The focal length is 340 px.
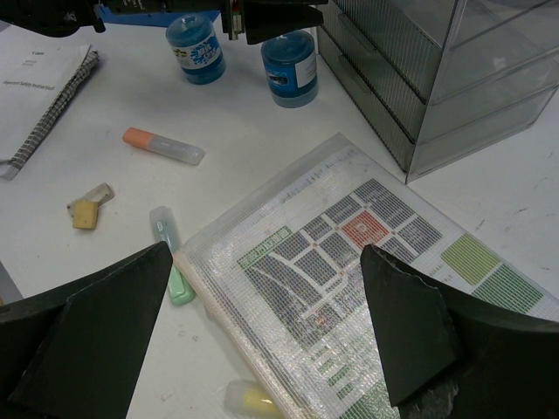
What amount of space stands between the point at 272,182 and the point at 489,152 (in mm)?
240

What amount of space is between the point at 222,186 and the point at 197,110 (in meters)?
0.140

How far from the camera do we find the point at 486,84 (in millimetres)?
281

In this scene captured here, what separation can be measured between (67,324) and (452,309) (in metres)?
0.090

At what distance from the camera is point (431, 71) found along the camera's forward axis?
0.828 feet

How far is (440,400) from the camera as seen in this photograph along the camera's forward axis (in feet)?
0.257

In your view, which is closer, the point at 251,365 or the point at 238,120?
the point at 251,365

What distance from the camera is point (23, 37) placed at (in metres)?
0.656

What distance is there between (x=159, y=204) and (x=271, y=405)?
0.830 feet

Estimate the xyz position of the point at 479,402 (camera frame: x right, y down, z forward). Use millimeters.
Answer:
(39, 37, 66)

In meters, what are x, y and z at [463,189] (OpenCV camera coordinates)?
(0.191, -0.026, 0.353)

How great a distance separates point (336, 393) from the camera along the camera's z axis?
0.271 m

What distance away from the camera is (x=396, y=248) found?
1.062ft

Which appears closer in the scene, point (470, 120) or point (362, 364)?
point (362, 364)

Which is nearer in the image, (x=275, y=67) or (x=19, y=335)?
(x=19, y=335)

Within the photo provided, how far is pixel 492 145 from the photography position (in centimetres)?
37.2

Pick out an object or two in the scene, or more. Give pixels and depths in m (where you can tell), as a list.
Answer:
- green marker (180, 289): 0.348 m
- orange marker (162, 145): 0.435 m
- yellow marker (249, 401): 0.283 m
- mesh pouch (349, 253)

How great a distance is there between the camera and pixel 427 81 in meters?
0.262
